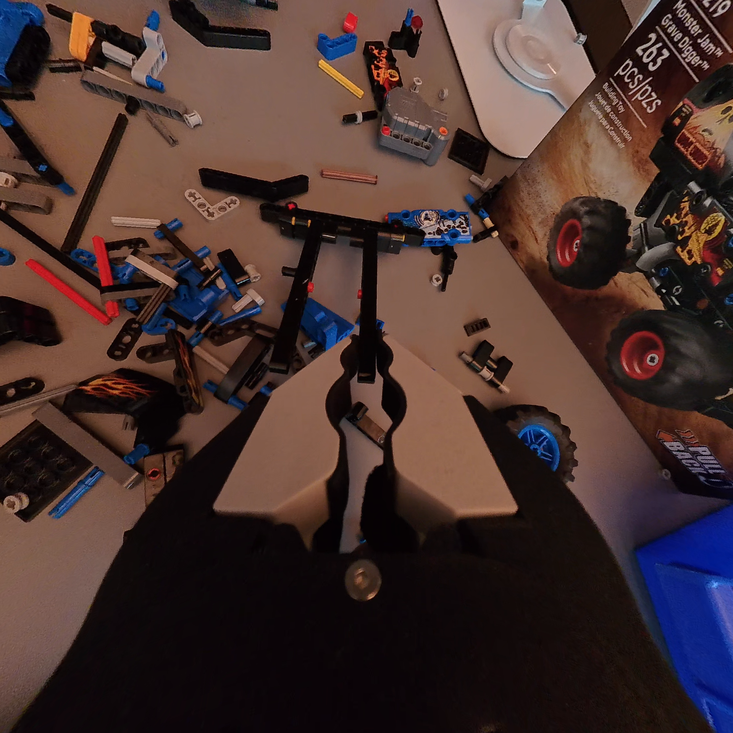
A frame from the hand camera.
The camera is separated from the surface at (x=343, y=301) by 19.7 cm.
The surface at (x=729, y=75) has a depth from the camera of 12.1 cm.
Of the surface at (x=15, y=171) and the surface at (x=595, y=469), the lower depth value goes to the surface at (x=15, y=171).
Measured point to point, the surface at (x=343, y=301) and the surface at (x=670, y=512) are 27.8 cm apart.
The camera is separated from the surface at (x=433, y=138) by 22.1 cm.
